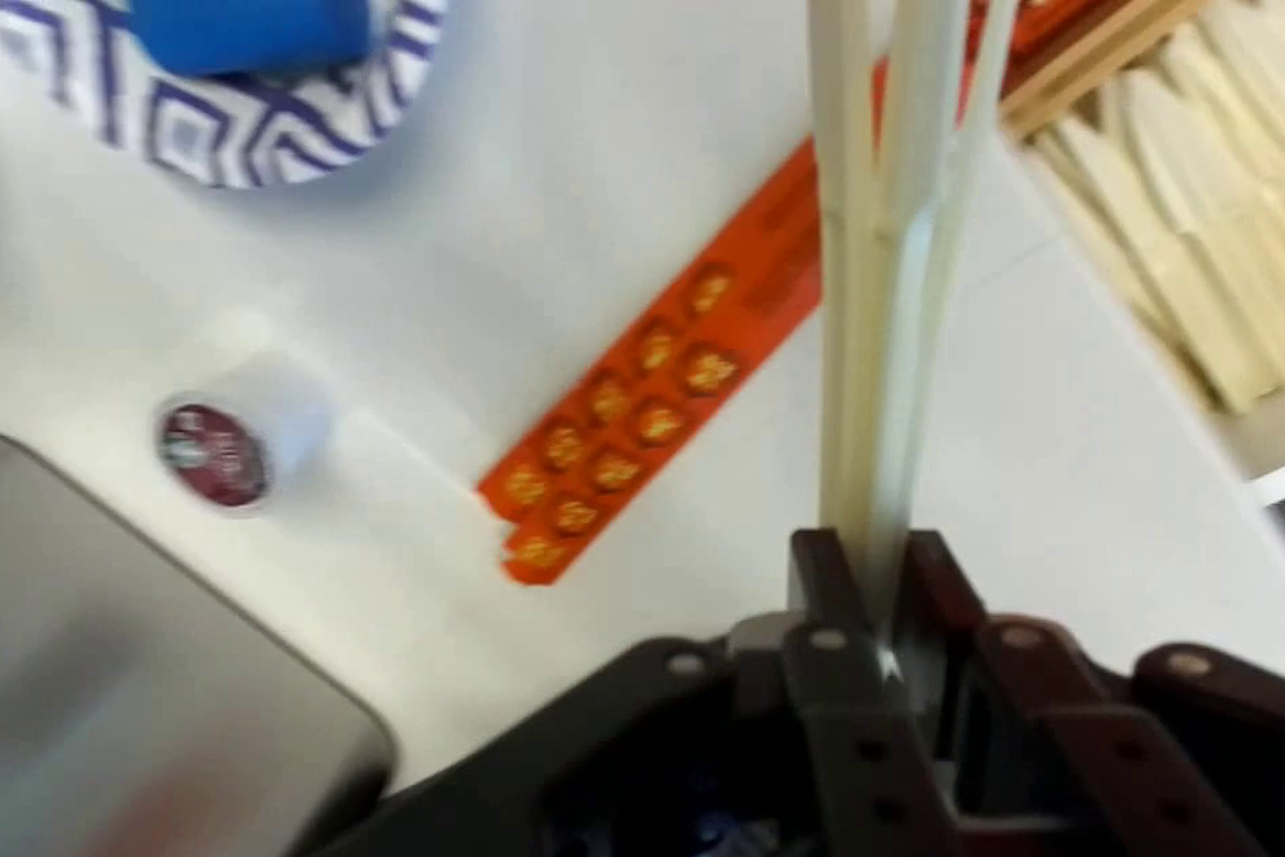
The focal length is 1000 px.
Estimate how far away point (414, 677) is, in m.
0.446
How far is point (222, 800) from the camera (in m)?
0.384
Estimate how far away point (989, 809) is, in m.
0.126
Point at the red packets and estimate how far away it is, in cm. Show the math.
Pixel: (661, 388)
Opposite edges: (629, 328), (717, 412)
Size in pixels = √((717 − 629)² + (412 − 328)²) = 122 px
Actual size ≈ 4.1 cm
Distance from the camera = focal length × actual size ÷ size in pixels = 1000 × 4.1 ÷ 122 = 33.6 cm
